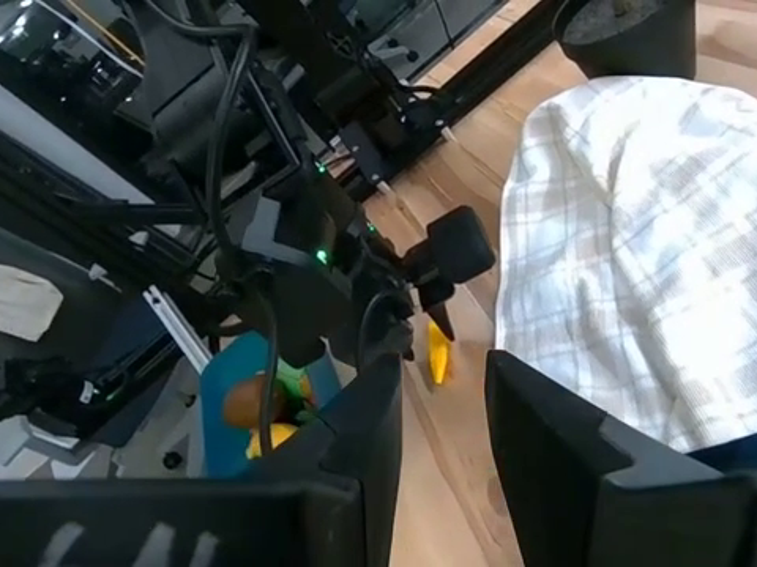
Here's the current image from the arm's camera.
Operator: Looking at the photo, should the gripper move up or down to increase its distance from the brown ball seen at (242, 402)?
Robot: up
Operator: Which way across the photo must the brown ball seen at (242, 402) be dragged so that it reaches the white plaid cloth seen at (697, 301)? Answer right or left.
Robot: right
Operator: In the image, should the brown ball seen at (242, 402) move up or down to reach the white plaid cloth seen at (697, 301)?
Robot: up
